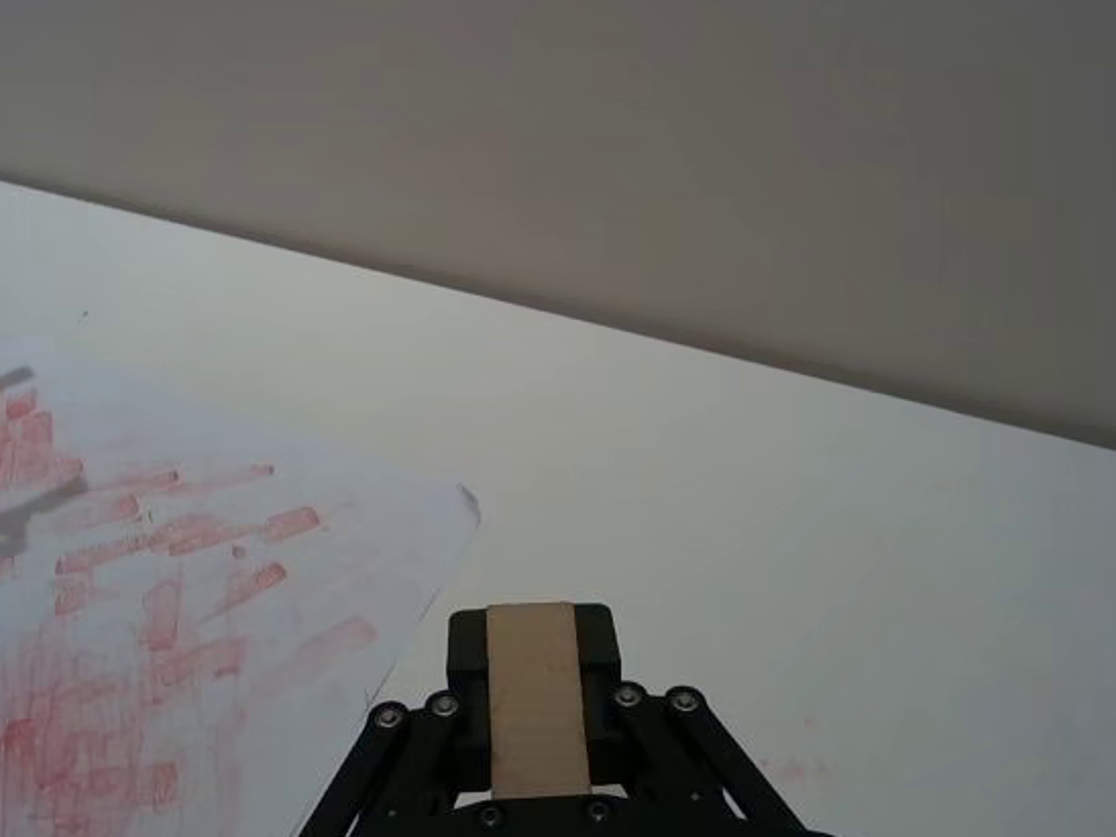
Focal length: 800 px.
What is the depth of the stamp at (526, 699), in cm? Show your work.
True span: about 1.6 cm
Endpoints: (489, 701), (580, 698)
Span in the image = sqrt((580 - 489)^2 + (701 - 698)^2) = 91 px
Distance = focal length * true span / span in the image = 800 * 1.6 / 91 = 14.1 cm
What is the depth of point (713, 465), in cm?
32.5
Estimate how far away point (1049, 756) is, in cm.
25.0
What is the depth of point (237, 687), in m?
0.26
